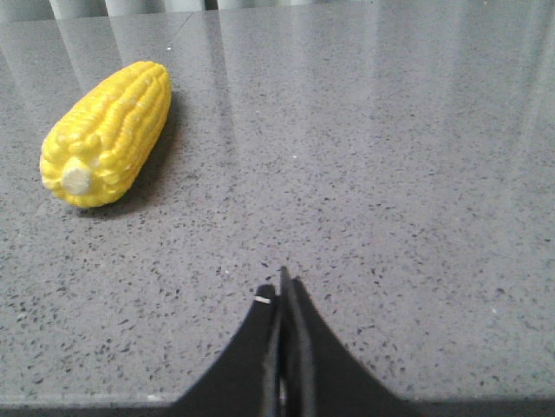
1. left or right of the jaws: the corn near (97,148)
left
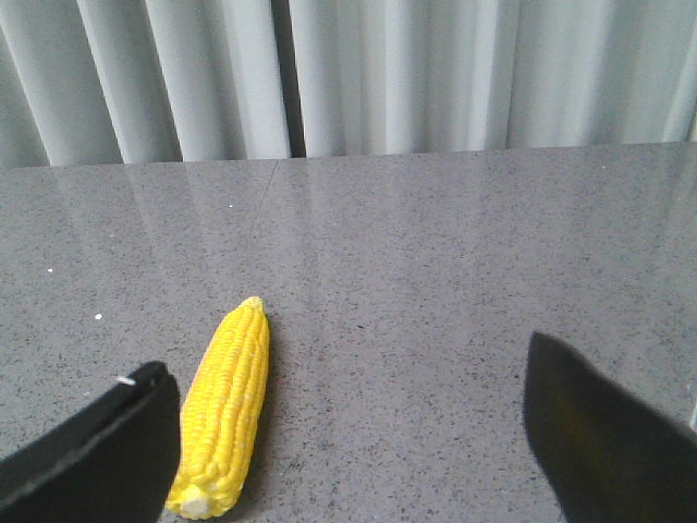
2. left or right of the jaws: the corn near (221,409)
left
